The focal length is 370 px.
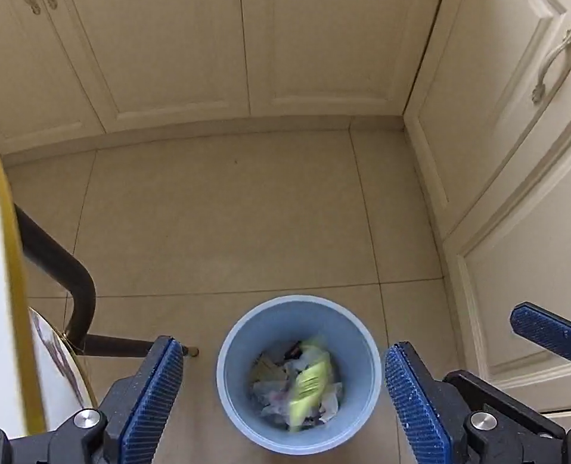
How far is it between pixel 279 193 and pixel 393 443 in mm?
675

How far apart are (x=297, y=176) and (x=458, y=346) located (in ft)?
1.974

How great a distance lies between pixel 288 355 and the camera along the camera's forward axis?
2.333ft

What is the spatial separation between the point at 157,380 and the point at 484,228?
720mm

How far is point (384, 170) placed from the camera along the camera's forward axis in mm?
1022

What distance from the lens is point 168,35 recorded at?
70.9 cm

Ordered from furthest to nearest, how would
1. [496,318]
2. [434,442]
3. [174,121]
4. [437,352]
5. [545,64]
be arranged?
[174,121], [437,352], [496,318], [545,64], [434,442]

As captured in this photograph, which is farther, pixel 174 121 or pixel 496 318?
pixel 174 121

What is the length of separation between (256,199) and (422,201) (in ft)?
1.481

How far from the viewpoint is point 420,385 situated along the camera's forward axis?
8.4cm

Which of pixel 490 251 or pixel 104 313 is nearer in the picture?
pixel 490 251

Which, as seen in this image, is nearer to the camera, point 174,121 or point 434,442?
point 434,442

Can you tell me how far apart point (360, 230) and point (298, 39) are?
48.8cm

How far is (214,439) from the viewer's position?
2.298ft

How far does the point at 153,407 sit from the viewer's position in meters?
0.081

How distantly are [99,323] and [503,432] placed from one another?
918mm

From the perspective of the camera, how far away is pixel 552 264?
466 millimetres

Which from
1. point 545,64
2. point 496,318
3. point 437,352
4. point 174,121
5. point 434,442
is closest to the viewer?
point 434,442

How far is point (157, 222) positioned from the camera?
37.02 inches

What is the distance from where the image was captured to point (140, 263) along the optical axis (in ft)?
2.909

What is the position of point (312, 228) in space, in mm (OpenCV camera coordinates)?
(68, -9, 935)

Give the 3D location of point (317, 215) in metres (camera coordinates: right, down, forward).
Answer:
(0.081, -0.043, 0.953)

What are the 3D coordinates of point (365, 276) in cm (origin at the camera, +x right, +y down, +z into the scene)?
(19.2, 10.5, 87.8)
